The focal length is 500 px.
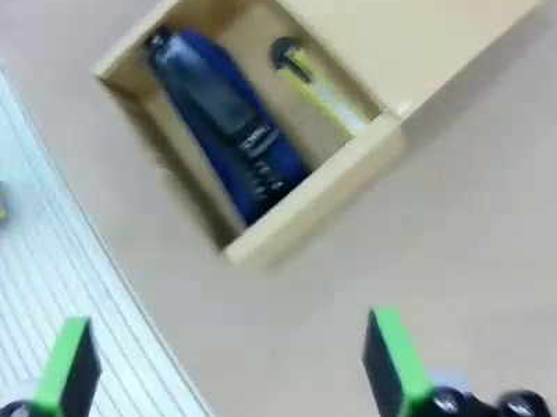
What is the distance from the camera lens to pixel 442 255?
442 millimetres

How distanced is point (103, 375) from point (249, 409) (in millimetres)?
301

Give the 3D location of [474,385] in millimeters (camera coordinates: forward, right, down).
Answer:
(420, 180, 161)

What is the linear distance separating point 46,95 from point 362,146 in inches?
16.49

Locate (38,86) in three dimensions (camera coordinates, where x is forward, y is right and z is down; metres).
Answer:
(0.587, -0.308, -0.156)

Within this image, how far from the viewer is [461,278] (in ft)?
1.43

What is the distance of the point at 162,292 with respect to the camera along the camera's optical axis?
51.4 centimetres

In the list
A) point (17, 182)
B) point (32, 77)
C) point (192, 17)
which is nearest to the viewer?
point (192, 17)

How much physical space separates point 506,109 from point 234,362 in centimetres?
35.6

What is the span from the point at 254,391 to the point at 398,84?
1.031ft

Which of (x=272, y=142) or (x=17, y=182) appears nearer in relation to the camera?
(x=272, y=142)

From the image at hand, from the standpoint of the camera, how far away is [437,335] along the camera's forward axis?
435 millimetres

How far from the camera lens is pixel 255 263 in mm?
465

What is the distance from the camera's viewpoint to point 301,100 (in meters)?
0.49

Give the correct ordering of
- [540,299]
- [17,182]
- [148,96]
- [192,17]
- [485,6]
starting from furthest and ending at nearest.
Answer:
[17,182], [148,96], [192,17], [540,299], [485,6]

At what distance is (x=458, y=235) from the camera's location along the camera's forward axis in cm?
44.0

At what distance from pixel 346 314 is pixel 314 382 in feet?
0.24

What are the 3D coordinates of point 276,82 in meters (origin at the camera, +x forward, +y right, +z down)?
(0.502, -0.001, -0.127)

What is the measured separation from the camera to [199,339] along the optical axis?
496 mm

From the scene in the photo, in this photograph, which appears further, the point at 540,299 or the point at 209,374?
the point at 209,374

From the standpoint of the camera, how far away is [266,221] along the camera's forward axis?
397 mm

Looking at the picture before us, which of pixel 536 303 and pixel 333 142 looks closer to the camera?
pixel 536 303

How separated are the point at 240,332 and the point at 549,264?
30.0 cm
